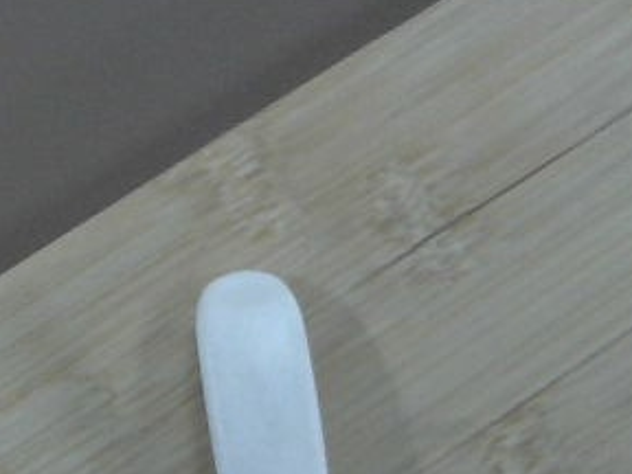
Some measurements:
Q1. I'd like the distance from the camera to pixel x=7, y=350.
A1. 16.6 centimetres.

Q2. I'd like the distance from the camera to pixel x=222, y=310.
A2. 16.4 centimetres.

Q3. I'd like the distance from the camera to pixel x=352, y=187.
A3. 17.6 centimetres.

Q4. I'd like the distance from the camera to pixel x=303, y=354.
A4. 16.6 centimetres.

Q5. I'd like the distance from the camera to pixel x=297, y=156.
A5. 17.5 centimetres.

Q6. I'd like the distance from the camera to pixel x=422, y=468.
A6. 17.4 centimetres.

